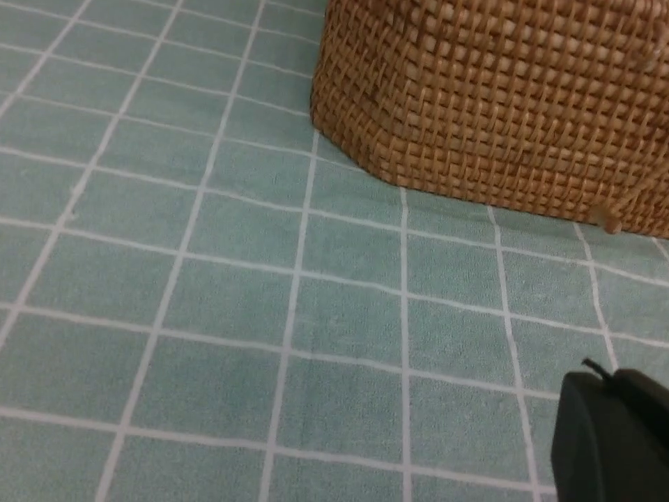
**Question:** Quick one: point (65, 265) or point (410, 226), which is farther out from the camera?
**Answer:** Point (410, 226) is the farther one.

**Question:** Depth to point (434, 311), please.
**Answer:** Depth: 28.4 cm.

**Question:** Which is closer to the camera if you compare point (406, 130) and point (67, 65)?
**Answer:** Point (406, 130), by the look of it.

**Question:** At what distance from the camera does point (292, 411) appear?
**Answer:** Maybe 23.0 cm.

